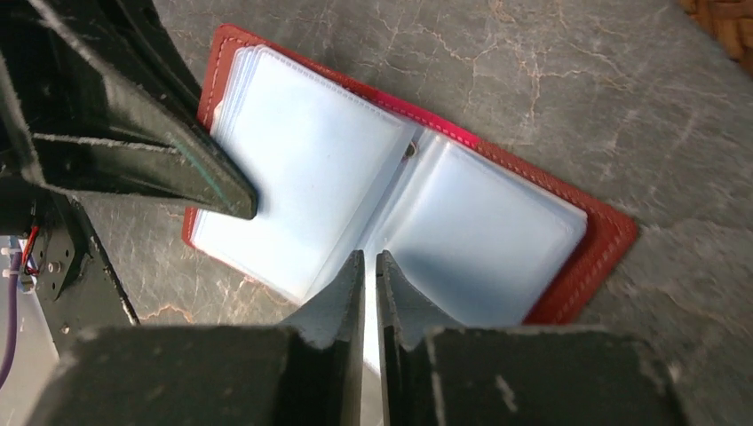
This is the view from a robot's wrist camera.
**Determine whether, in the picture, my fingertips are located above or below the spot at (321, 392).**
above

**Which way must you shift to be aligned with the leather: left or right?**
right

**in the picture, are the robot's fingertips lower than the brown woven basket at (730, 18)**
yes

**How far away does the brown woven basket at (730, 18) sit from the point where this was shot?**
~0.09 metres

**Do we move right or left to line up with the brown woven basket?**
right

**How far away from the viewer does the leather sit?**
~0.12 metres

